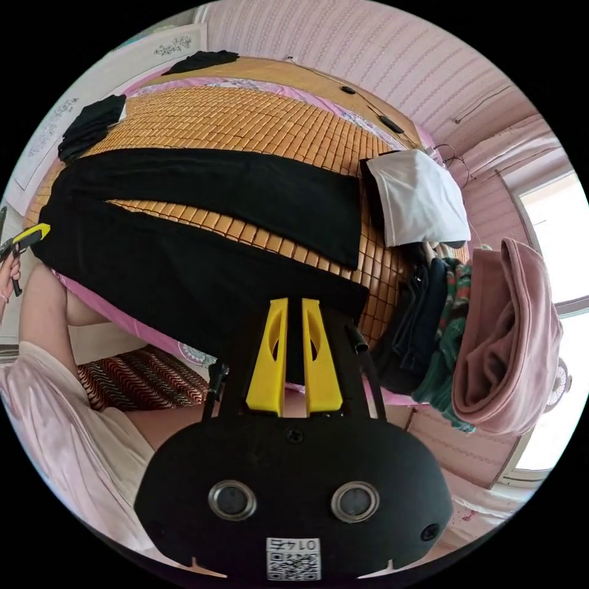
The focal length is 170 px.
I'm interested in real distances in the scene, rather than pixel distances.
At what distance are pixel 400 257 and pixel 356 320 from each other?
0.200 meters

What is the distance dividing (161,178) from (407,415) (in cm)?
175.4

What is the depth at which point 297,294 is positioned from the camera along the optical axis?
270mm

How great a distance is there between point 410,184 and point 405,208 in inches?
2.31

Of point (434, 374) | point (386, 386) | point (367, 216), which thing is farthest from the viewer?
point (367, 216)

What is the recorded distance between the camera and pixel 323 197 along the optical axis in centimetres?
31.1

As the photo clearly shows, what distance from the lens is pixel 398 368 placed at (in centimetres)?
25.9

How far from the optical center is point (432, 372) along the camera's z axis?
0.664ft

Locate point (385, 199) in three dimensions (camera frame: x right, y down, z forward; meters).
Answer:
(0.185, -0.203, 0.287)

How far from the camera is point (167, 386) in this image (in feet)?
1.336

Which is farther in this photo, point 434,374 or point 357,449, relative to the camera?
point 434,374

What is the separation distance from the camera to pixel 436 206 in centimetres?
26.0

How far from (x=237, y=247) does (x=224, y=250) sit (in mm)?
21

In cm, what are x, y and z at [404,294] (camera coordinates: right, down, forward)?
(22.3, -1.0, 30.8)

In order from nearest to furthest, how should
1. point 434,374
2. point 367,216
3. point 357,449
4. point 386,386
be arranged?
1. point 357,449
2. point 434,374
3. point 386,386
4. point 367,216

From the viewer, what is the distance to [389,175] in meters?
0.275

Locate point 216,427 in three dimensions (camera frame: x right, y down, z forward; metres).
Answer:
(-0.026, 0.042, 0.045)

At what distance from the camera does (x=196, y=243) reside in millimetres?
236

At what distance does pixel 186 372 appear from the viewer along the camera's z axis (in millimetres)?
576

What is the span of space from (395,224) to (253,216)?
277 millimetres

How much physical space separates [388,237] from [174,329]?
1.391ft

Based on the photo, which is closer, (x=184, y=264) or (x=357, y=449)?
(x=357, y=449)
